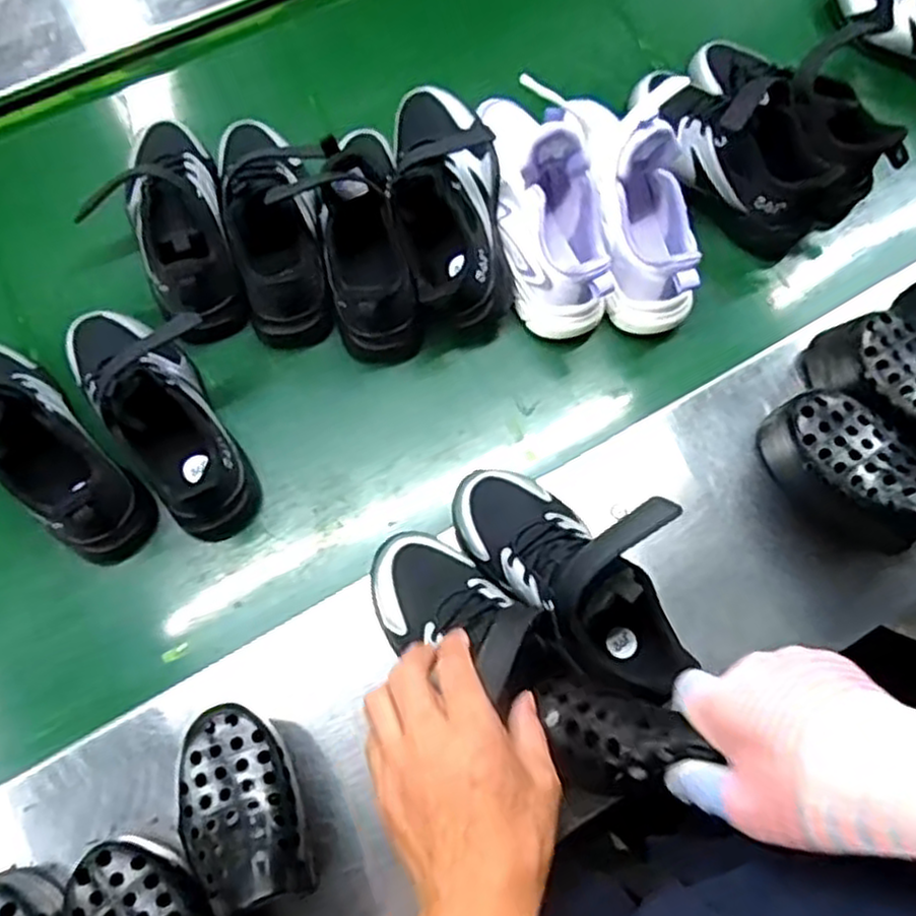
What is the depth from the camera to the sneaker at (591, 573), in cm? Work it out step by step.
Opposite edges: (451, 511), (682, 511)
True size parallel to the image plane ≈ 16.1 cm
Size in pixels = 682 − 451 = 231 px
Focal length ≈ 750 px
Distance = focal length × true size / size in pixels = 750 × 16.1 / 231 = 52.3 cm
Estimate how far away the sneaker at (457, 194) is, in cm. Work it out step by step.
Opposite edges: (434, 86), (459, 332)
True size parallel to the image plane ≈ 20.7 cm
Size in pixels = √((459 − 434)² + (332 − 86)²) = 247 px
Distance = focal length × true size / size in pixels = 750 × 20.7 / 247 = 62.9 cm
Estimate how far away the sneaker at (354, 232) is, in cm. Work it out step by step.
Opposite edges: (321, 144), (422, 334)
True size parallel to the image plane ≈ 18.4 cm
Size in pixels = √((422 − 321)² + (334 − 144)²) = 215 px
Distance = focal length × true size / size in pixels = 750 × 18.4 / 215 = 64.2 cm
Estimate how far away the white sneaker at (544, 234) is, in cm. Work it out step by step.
Opposite edges: (511, 100), (555, 340)
True size parallel to the image plane ≈ 21.5 cm
Size in pixels = √((555 − 511)² + (340 − 100)²) = 244 px
Distance = focal length × true size / size in pixels = 750 × 21.5 / 244 = 66.1 cm
